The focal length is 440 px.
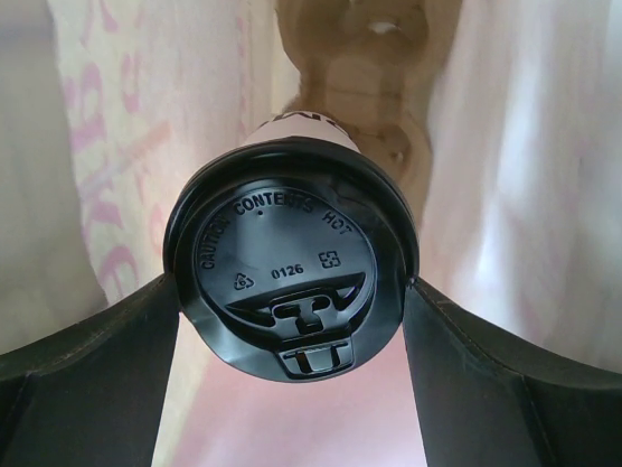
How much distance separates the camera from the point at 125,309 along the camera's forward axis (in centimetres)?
10.6

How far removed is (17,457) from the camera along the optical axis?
0.065 m

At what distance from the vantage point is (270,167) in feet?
0.428

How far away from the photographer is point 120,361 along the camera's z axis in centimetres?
9.6

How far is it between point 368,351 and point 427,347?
1.70 inches

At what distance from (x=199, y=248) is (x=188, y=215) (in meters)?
0.011

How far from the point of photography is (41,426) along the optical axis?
0.224ft

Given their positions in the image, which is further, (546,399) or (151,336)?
(151,336)

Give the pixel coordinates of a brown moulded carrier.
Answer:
(370, 29)

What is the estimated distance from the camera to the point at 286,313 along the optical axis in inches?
5.81

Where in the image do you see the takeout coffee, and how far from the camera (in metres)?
[288,253], 0.140 metres

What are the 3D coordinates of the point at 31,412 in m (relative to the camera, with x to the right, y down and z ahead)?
(-0.042, 0.027, 0.066)

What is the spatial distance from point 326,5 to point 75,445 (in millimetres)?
246

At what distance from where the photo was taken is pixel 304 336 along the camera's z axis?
0.150 m

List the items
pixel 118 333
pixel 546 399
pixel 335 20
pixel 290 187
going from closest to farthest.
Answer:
pixel 546 399, pixel 118 333, pixel 290 187, pixel 335 20

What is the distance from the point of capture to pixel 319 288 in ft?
0.472

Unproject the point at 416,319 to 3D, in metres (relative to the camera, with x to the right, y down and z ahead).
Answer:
(0.030, 0.024, 0.123)

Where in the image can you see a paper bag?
[130,96]

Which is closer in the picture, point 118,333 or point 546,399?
point 546,399

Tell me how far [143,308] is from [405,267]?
0.080m
